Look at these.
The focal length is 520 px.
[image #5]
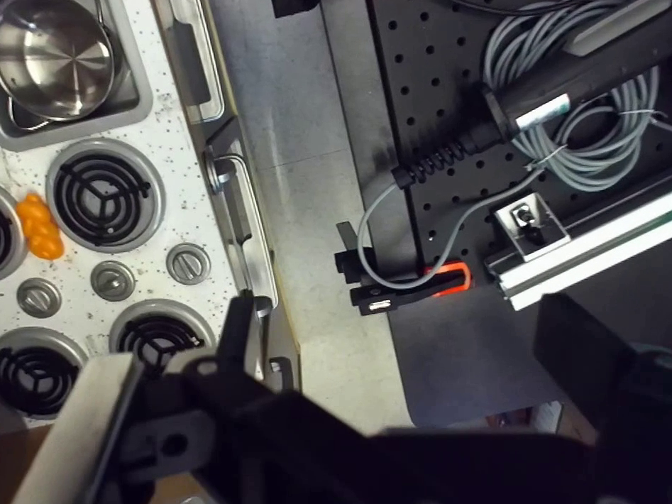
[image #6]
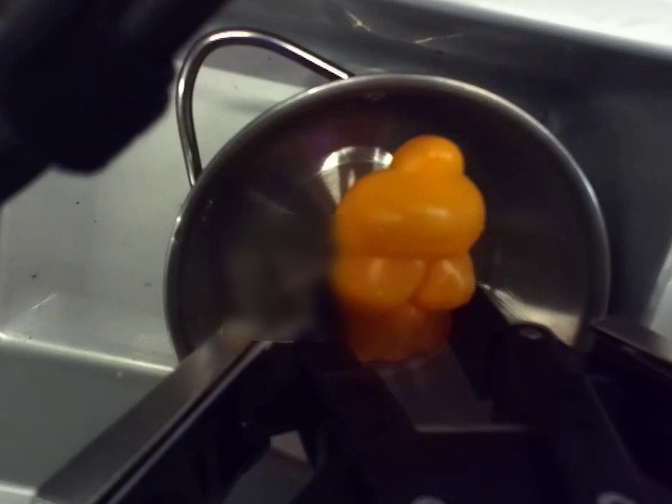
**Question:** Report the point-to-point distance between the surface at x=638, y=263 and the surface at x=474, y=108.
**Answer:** approx. 64 mm

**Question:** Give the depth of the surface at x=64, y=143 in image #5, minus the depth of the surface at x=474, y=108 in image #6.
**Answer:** 427 mm

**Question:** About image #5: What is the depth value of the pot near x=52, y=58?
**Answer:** approx. 539 mm

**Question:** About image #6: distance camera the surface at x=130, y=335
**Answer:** approx. 228 mm

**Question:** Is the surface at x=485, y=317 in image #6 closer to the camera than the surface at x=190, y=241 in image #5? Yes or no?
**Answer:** yes

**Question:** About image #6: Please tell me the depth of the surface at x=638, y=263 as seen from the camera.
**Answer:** approx. 150 mm

